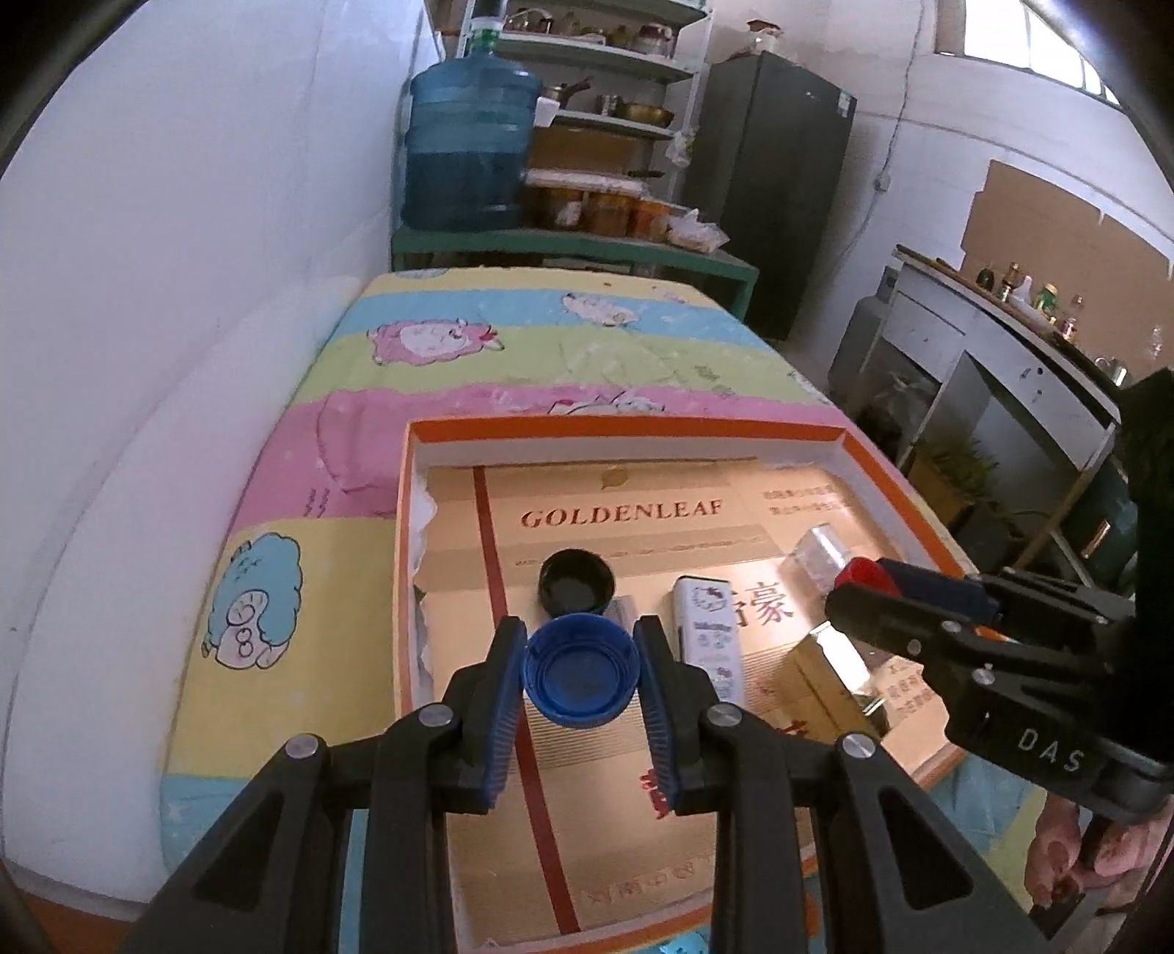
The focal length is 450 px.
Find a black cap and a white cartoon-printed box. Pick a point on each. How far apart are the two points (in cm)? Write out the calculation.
Black cap: pixel (577, 581), depth ~ 18.2 cm
White cartoon-printed box: pixel (708, 638), depth ~ 16.8 cm
Difference across the image ~ 5.6 cm
Depth difference = 18.2 - 16.8 = 1.4 cm
Total distance = sqrt(difference across the image**2 + depth difference**2) = sqrt(5.6**2 + 1.4**2) = 5.8 cm
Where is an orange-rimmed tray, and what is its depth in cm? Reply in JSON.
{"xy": [624, 430], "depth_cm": 25.1}
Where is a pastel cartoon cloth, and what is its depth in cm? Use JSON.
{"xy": [513, 352], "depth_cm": 36.0}
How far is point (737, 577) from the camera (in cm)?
20.9
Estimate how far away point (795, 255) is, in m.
1.744
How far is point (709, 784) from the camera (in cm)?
6.5
